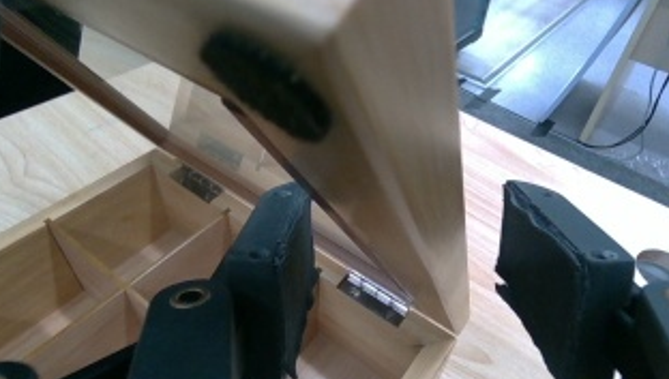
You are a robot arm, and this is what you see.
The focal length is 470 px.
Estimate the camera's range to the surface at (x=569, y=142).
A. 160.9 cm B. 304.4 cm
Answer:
A.
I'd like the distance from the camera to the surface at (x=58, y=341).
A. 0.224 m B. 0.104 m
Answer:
A.
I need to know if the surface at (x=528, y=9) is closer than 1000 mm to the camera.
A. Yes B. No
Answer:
B.
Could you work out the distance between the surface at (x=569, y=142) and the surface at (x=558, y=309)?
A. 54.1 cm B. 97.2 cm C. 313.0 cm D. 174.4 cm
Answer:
D.
